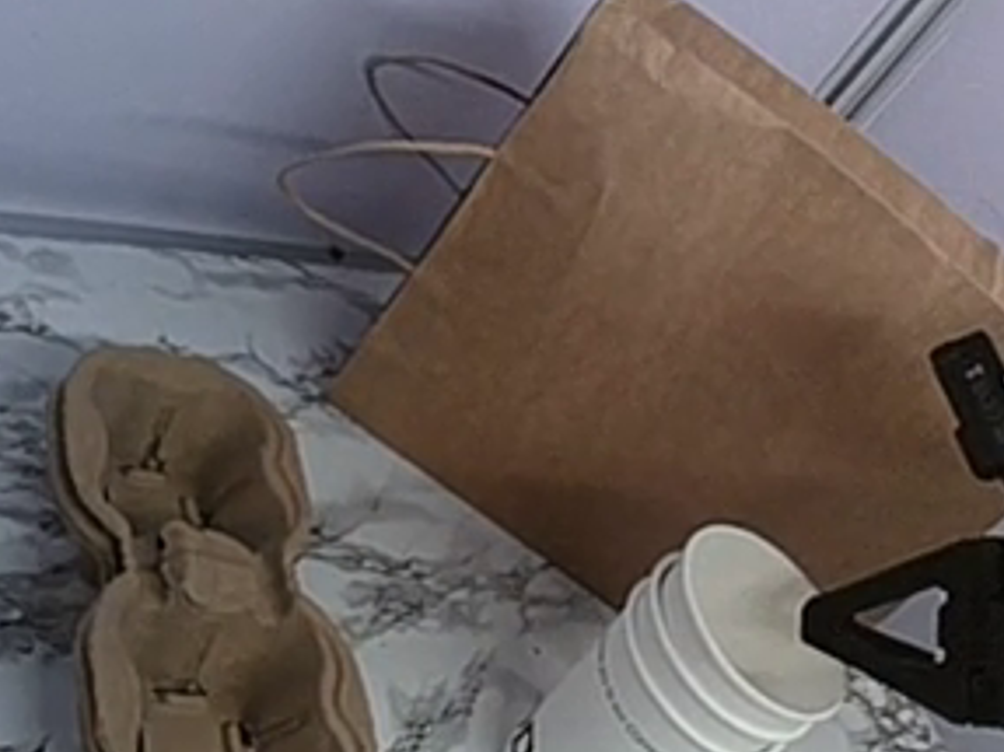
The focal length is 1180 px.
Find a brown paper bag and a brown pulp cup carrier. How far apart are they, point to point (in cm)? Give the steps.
Brown paper bag: at (669, 323), depth: about 53.6 cm
Brown pulp cup carrier: at (229, 715), depth: about 43.9 cm
Difference in the image plane: about 25.1 cm
Depth difference = 53.6 - 43.9 = 9.7 cm
Straight-line distance = sqrt(difference in the image plane^2 + depth difference^2) = sqrt(25.1^2 + 9.7^2) = 26.9 cm
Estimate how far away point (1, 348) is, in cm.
52.8
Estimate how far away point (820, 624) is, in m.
0.429
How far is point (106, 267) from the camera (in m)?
0.605
